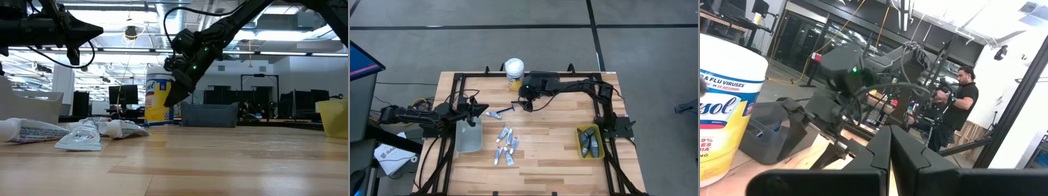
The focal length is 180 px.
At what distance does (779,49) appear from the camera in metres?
4.533

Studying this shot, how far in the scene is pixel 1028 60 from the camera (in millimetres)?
3306

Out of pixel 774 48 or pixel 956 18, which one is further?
pixel 774 48

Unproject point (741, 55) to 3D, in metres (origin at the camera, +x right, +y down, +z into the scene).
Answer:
(-0.186, -0.062, 0.241)

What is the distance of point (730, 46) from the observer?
0.243m

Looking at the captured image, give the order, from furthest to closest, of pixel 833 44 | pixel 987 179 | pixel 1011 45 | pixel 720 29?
pixel 833 44, pixel 1011 45, pixel 720 29, pixel 987 179

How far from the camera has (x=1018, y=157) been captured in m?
3.097

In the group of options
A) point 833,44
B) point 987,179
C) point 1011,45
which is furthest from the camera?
point 833,44

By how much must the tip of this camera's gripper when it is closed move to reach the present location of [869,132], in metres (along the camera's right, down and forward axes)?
(-0.036, 0.121, 0.648)

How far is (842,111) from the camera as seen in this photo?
0.303 meters

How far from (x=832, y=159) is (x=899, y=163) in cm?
25.2

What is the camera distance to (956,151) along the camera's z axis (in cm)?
65.9

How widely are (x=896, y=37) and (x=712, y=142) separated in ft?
13.952

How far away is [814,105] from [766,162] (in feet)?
0.606

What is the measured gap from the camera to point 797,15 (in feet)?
14.613

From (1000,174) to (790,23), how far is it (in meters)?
5.341

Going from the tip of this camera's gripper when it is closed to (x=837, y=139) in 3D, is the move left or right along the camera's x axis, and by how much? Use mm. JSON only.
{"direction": "left", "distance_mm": 77}

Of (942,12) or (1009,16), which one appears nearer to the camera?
(1009,16)

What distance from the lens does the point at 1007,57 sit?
11.817ft

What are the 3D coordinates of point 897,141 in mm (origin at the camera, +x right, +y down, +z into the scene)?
(11, 20, 83)

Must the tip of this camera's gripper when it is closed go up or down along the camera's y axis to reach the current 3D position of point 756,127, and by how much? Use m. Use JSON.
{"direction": "down", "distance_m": 0.039}

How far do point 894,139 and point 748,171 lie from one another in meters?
0.358

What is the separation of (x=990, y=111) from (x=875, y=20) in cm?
326.8

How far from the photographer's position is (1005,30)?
3294 mm

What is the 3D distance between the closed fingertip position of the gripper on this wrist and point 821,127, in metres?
0.237

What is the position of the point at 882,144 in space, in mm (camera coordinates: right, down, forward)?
(3, 20, 78)

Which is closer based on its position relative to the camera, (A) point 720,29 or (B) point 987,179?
(B) point 987,179
